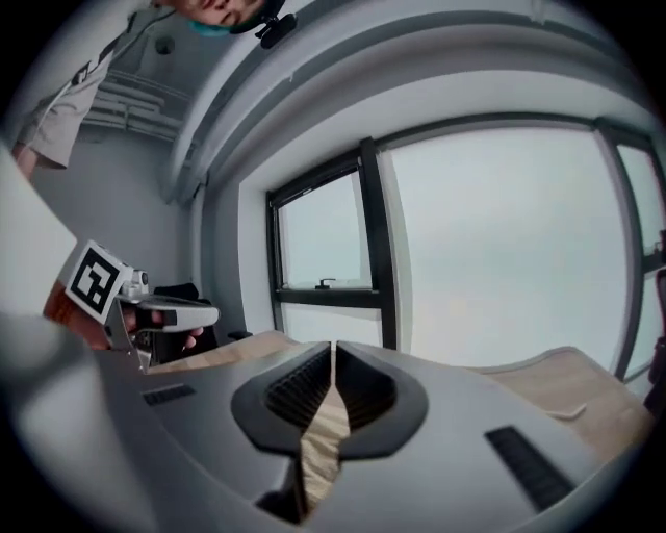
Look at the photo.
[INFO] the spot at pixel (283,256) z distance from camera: 127.7 cm
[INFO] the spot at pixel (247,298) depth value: 105.4 cm
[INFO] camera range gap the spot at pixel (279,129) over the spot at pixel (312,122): 13.7 cm
